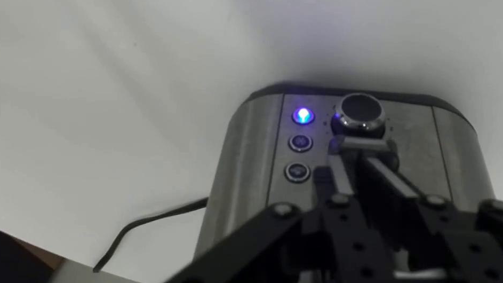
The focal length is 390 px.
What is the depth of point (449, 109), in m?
0.22
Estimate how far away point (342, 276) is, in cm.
8.8
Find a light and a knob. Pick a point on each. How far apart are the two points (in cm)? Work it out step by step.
Light: at (302, 116), depth ~ 21.0 cm
Knob: at (359, 112), depth ~ 19.4 cm
Gap in the image plane ~ 2.8 cm
Depth gap = 21.0 - 19.4 = 1.6 cm
Total distance = sqrt(gap in the image plane**2 + depth gap**2) = sqrt(2.8**2 + 1.6**2) = 3.2 cm
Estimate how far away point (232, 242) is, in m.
0.11
